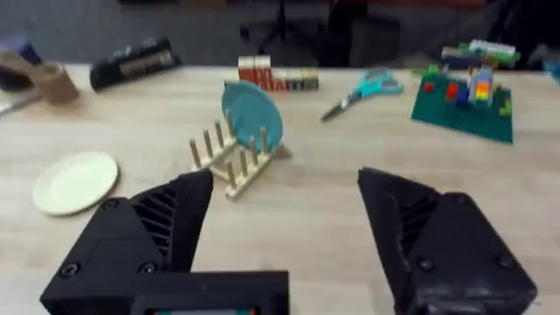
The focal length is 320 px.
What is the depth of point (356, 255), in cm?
39.5
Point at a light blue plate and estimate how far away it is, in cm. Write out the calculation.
Pixel: (249, 105)
Edges: (235, 83), (270, 149)
Apparent size = √((270 − 235)² + (149 − 83)²) = 75 px
Actual size ≈ 10.8 cm
Distance from the camera = focal length × actual size / apparent size = 320 × 10.8 / 75 = 46.1 cm
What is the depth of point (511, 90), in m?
0.618
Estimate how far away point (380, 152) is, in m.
0.512
